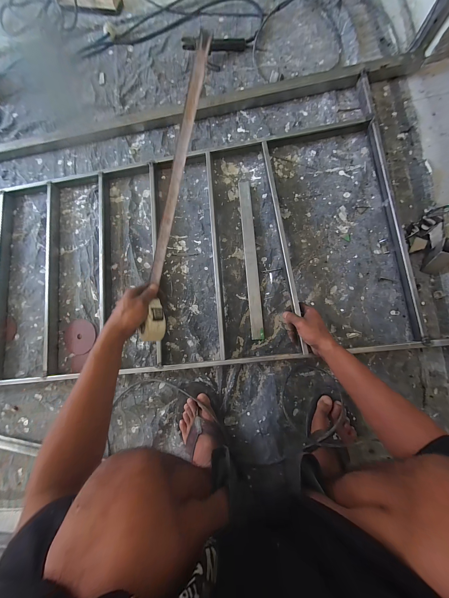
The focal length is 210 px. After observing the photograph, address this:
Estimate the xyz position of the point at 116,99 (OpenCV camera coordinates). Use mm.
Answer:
(-369, -684, 732)

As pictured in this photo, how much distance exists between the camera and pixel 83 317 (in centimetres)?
64.9

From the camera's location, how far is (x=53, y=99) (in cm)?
77.8

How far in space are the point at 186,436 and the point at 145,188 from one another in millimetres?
739

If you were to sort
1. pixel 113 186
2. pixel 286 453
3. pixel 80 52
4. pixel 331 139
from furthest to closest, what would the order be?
pixel 80 52 → pixel 113 186 → pixel 331 139 → pixel 286 453

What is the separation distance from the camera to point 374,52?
0.65 metres

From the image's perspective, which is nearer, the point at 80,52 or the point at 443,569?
the point at 443,569

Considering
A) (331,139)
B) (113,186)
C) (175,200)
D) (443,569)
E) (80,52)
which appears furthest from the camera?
(80,52)

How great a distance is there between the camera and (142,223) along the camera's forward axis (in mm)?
667

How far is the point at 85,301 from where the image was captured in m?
0.65

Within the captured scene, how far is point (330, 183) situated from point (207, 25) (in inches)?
27.72

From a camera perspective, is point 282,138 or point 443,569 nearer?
point 443,569

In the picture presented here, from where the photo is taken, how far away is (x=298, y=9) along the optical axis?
685 millimetres

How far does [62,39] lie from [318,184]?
108.2 cm

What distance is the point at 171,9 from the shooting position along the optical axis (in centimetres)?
75.4

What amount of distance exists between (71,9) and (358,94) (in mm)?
1068

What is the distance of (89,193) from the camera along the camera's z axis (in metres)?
0.70

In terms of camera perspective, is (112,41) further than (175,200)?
Yes

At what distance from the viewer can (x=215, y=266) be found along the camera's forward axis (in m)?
0.58

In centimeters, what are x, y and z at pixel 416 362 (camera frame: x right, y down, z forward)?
(47.9, 15.8, 53.3)

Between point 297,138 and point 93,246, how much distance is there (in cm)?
70.8

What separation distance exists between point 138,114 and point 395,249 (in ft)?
2.92

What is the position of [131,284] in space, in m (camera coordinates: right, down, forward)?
(-0.283, -0.046, 0.648)
